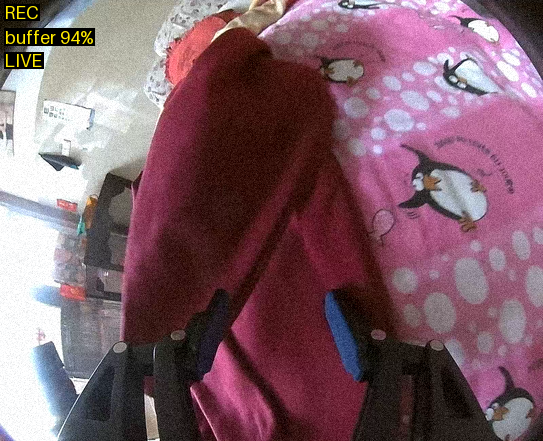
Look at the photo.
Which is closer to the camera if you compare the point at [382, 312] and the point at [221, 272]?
the point at [382, 312]
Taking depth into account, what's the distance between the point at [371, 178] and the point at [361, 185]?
0.8 cm
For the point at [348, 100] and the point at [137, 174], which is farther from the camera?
the point at [137, 174]
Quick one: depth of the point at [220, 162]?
11.7 cm
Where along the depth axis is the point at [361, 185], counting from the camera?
11.9 cm
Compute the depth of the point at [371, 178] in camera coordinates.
11.5 cm
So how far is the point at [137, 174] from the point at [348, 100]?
181.4 cm
